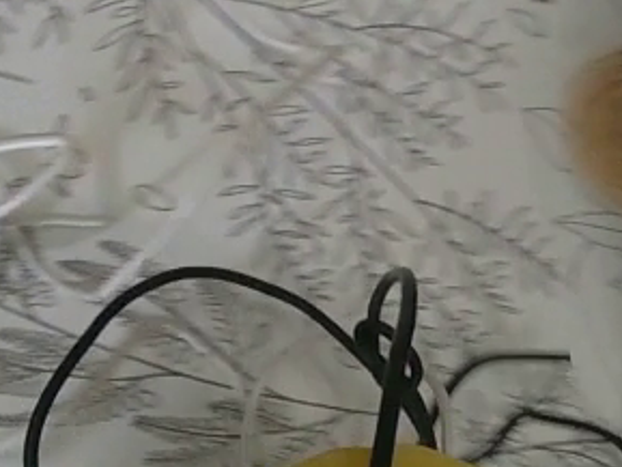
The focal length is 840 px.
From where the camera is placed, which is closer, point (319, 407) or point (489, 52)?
point (319, 407)

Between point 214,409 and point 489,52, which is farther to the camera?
point 489,52

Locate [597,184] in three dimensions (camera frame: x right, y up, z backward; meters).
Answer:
(0.061, 0.011, -0.176)

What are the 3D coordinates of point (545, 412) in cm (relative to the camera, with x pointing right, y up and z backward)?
(4.6, -3.5, -16.4)

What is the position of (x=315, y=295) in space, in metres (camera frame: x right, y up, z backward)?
(0.001, -0.012, -0.161)

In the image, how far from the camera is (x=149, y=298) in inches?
6.13

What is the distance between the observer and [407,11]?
0.18m

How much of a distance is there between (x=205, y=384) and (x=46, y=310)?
0.102 feet

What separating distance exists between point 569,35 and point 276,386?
0.328 ft

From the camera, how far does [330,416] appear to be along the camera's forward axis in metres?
0.16

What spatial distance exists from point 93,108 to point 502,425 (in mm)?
99

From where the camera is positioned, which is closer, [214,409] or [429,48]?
[214,409]

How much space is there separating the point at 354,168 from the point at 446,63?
3.2 cm

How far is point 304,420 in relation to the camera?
0.16m

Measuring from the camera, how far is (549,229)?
0.564 feet

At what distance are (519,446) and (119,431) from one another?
74 mm

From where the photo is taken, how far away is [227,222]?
16.1 cm

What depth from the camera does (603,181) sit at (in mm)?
176

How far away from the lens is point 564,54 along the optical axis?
0.18m

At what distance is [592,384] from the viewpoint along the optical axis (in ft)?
0.55

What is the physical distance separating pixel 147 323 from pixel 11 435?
0.03 metres
